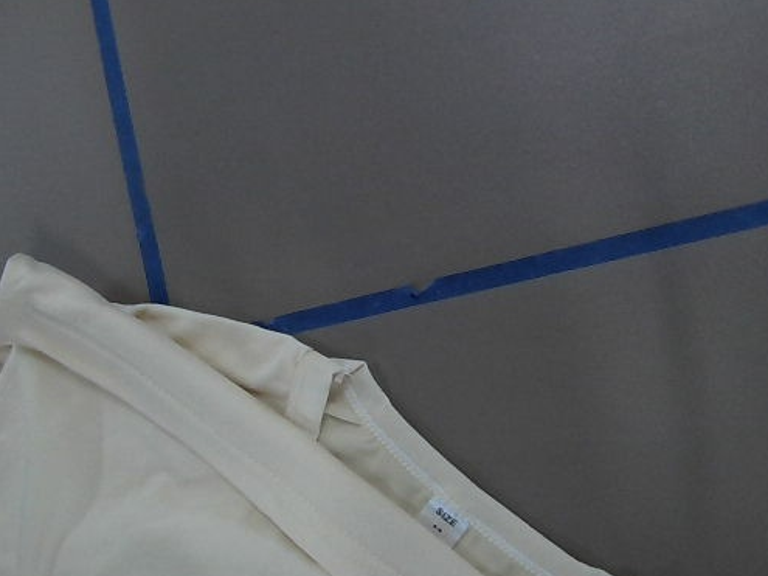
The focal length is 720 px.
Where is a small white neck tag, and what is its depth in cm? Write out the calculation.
Position in the image: (441, 516)
Endpoints: (426, 507), (461, 535)
Size in the image = √((461 - 426)² + (535 - 507)²) = 45 px
Real size ≈ 1.9 cm
Depth = focal length · real size / size in the image = 720 · 1.9 / 45 = 30.4 cm
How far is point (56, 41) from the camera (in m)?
0.374
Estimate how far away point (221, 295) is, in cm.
34.4
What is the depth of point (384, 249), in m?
0.323
